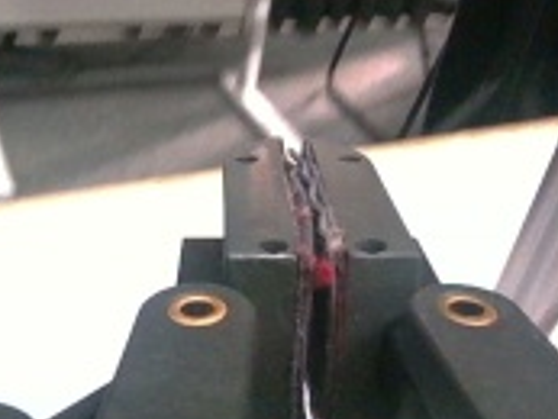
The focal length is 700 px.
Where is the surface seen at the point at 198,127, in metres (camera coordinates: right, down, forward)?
(-0.215, -0.218, 1.834)

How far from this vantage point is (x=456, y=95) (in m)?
1.55

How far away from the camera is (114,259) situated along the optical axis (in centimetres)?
41.5

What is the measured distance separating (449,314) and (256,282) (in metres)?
0.02

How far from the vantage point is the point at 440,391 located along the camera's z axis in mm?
67

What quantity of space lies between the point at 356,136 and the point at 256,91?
331 mm

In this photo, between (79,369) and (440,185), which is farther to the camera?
(440,185)

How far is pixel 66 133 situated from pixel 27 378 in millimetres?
1443

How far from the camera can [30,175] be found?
59.90 inches

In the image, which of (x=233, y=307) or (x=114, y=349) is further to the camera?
(x=114, y=349)

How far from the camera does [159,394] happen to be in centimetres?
6.1

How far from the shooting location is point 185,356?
66 millimetres

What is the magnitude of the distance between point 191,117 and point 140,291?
1.51m

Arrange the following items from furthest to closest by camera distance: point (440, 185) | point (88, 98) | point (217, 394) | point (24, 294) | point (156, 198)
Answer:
point (88, 98), point (440, 185), point (156, 198), point (24, 294), point (217, 394)

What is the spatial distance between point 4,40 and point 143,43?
43.9 cm

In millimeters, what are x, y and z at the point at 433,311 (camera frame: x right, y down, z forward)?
(16, 10, 74)

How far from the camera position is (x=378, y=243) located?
85 mm

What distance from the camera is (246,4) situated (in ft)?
5.91

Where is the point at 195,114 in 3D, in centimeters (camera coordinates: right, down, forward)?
(-23.0, -25.9, 188.8)

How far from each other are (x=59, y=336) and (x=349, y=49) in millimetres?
2233

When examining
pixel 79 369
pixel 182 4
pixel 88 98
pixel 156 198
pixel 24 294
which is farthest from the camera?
pixel 88 98

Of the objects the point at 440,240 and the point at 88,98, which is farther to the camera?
the point at 88,98

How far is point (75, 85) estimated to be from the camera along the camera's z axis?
6.269 ft
